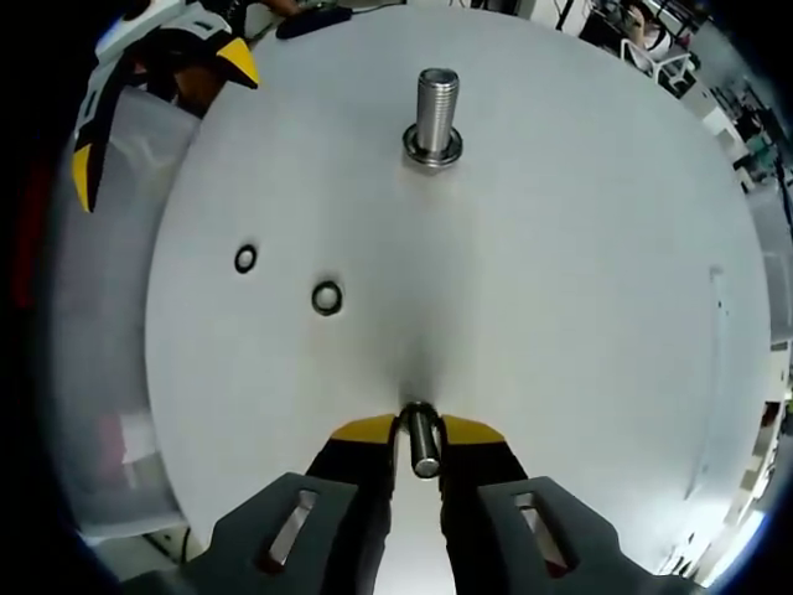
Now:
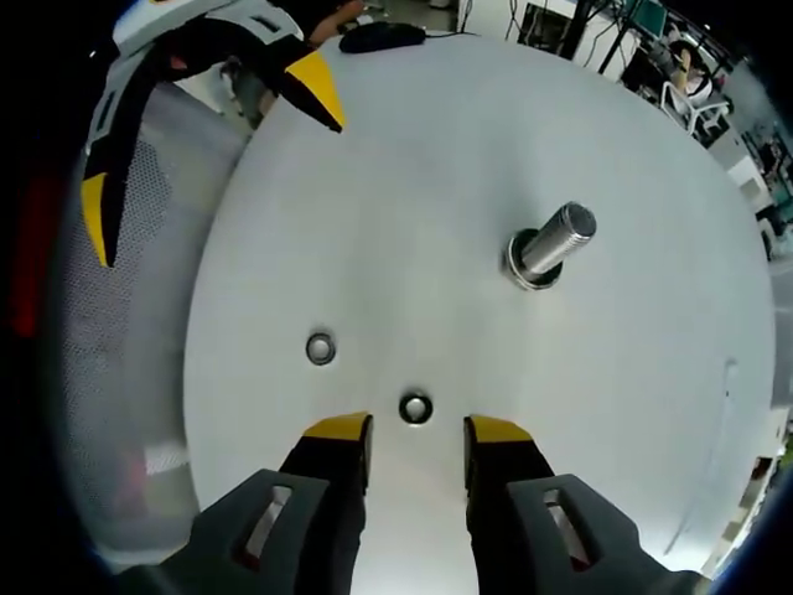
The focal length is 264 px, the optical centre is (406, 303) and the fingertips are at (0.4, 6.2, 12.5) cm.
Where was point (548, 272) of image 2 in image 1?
[446, 148]
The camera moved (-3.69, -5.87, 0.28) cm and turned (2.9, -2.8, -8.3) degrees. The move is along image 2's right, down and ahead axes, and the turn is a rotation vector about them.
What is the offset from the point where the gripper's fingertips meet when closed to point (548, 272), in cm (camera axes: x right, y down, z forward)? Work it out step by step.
Match in image 1: (446, 148)
Lens distortion: too large to triangulate
Depth by eye: about 13.2 cm
Right of the camera: about 8.0 cm
Down from the camera: about -1.7 cm
Offset = (right, down, depth) - fingertips = (8.0, -1.7, 13.2) - (0.4, 6.2, 12.5) = (7.6, -7.9, 0.7) cm
Between the fingers? no
